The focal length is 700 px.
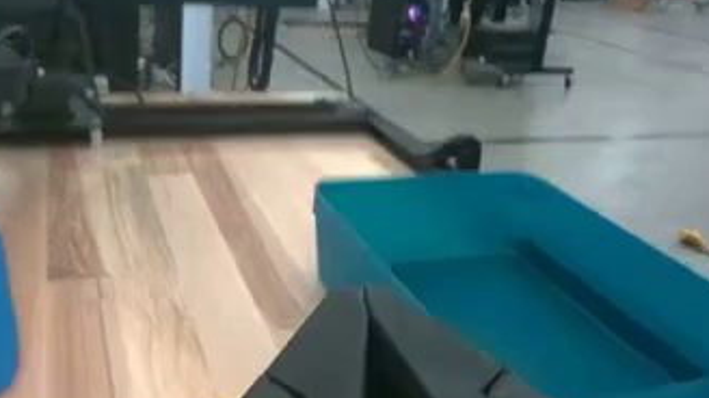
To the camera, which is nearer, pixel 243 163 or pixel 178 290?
pixel 178 290

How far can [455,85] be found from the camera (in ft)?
15.010

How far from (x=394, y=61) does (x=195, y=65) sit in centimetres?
358.4

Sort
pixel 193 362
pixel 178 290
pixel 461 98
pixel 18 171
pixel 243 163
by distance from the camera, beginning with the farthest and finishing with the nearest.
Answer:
pixel 461 98, pixel 243 163, pixel 18 171, pixel 178 290, pixel 193 362

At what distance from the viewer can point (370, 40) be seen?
4.732m

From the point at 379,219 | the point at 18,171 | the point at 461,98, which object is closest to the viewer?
the point at 379,219

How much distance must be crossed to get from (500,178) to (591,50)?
16.908 ft

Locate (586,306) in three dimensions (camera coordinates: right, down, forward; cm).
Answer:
(15.7, 7.3, 49.9)

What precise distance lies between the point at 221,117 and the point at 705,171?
11.170 ft

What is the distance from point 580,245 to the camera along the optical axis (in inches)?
20.33

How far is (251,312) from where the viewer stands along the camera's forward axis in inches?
17.59

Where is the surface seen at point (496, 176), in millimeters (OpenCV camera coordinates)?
(107, -17, 552)

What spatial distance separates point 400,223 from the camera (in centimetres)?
52.9

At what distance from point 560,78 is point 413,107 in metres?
1.336

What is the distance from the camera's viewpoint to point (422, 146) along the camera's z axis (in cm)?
75.3

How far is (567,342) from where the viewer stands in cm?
46.0

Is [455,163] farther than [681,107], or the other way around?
[681,107]

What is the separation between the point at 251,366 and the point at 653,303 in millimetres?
254

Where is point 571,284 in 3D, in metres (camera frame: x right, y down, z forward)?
(0.152, 0.060, 0.515)

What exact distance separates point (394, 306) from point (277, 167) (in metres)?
0.611

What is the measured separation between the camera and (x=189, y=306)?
443 millimetres

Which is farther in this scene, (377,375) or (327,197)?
(327,197)

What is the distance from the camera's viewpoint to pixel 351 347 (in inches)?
3.24
